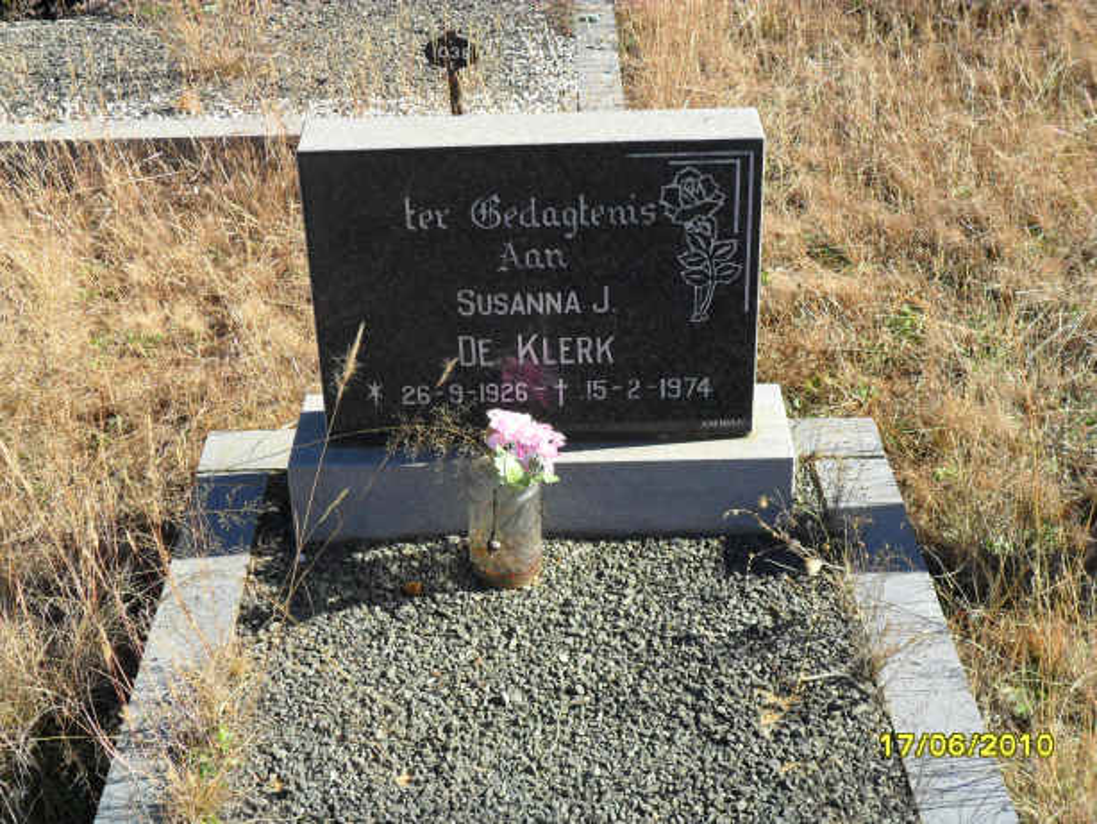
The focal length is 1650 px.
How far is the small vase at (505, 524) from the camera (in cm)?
229.9
